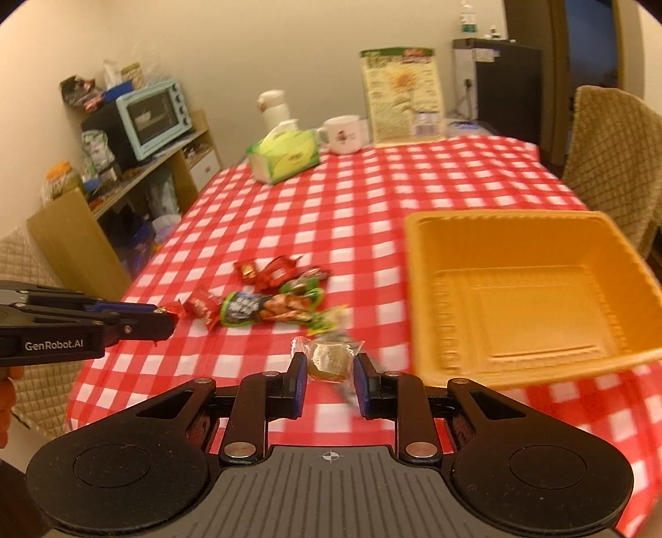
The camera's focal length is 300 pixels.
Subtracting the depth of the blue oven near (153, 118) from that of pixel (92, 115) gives -0.230 m.
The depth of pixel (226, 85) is 1.205 m.
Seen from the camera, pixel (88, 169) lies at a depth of 0.936 m.
